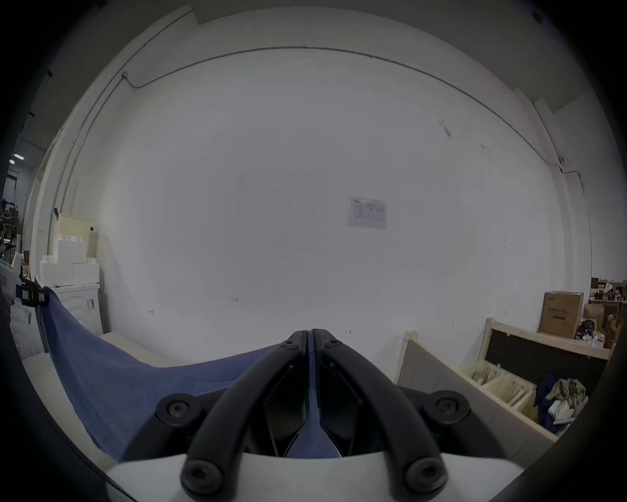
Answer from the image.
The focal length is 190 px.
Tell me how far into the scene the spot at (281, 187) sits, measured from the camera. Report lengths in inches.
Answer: Maybe 37.2 in.
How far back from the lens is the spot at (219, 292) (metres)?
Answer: It's roughly 0.899 m from the lens.
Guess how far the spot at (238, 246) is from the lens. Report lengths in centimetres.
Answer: Estimated at 92.0 cm.
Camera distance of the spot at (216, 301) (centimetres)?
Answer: I'd say 89.4 cm.
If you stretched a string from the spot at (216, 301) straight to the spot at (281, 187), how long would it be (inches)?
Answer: Approximately 28.0 in.
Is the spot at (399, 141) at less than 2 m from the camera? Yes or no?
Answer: yes
